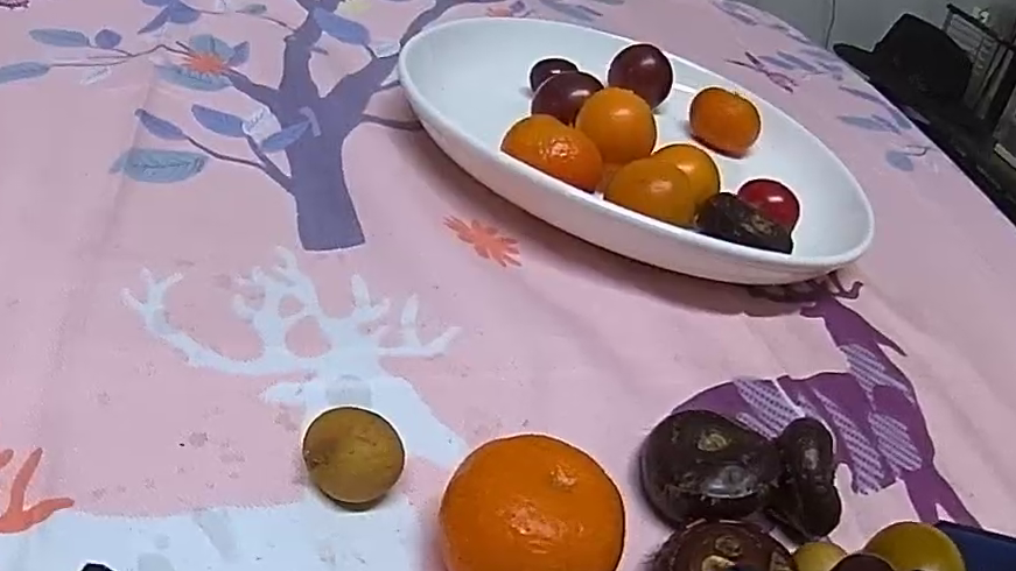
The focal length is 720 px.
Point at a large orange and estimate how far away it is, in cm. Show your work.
Location: (533, 521)
Edge pixels: (445, 491), (617, 563)
Apparent size = sqrt((617 - 445)**2 + (563 - 491)**2) = 186 px
True size ~ 4.3 cm
Depth = focal length * true size / apparent size = 720 * 4.3 / 186 = 16.6 cm
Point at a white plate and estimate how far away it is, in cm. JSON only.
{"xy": [469, 68], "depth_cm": 36.9}
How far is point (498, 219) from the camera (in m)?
0.291
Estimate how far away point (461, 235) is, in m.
0.273
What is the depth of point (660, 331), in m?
0.256
